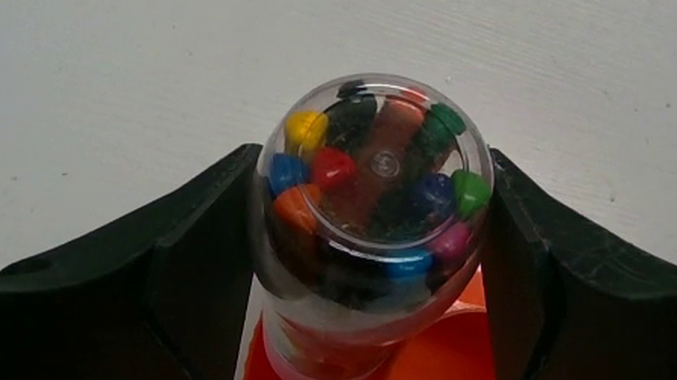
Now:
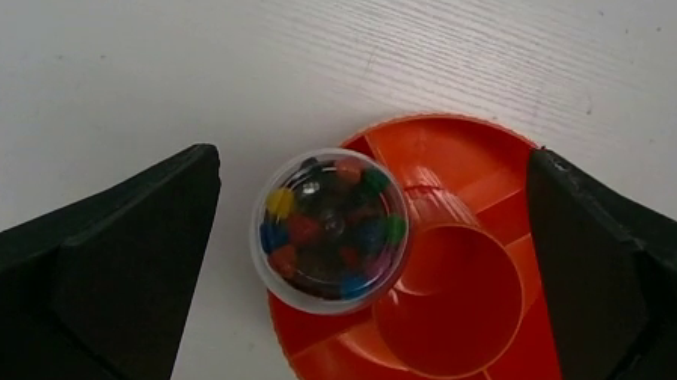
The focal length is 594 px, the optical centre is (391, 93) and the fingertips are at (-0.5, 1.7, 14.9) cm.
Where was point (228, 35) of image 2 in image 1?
[207, 142]
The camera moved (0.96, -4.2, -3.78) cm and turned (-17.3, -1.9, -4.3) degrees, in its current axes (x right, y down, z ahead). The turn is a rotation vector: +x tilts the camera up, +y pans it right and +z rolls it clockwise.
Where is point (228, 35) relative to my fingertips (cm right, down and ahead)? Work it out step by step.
Same point in image 1: (207, 142)
Lens distortion: small
Corrected for the turn = (207, 142) rotated by (17.3, 1.9, 4.3) degrees = (228, -53)
Disparity in y = -53 - 35 = -88 px
Pixels from centre = -53 - 93 = -146 px
Depth = (focal length × move down - pixels from centre × move ahead) / disparity = (594 × (-4.2) - (-146) × (-3.78)) / (-88) = (-2494.8 - 551.88) / (-88) = -3046.68 / (-88) = 34.6 cm
Right of the camera = (x - centre x) × depth / focal length = (228 - 391) × 34.6 / 594 = -9.5 cm
Down from the camera = (y - centre y) × depth / focal length = (35 - 93) × 34.6 / 594 = -3.4 cm
From the fingertips = (right, down, depth) - fingertips = (-9.5, -3.4, 34.6) - (-0.5, 1.7, 14.9) = (-9.0, -5.1, 19.7) cm
Between the fingers? no
